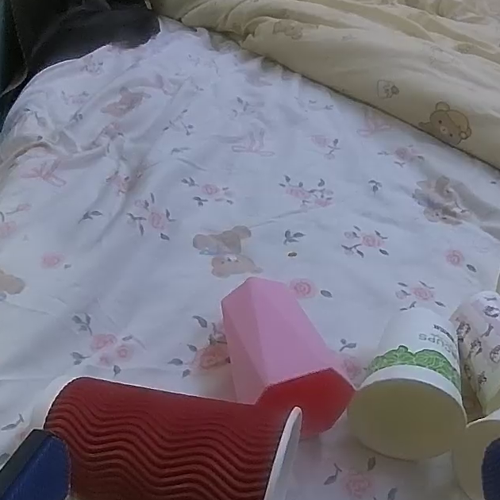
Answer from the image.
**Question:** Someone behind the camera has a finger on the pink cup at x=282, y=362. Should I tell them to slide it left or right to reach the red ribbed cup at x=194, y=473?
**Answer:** Left

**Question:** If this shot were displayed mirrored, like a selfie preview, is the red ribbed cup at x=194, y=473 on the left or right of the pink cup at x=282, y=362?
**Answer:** Right

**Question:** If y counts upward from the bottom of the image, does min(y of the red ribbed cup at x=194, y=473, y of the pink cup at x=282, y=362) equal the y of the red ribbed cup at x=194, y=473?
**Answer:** Yes

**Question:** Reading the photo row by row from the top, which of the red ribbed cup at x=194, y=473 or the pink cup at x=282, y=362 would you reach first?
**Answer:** The pink cup

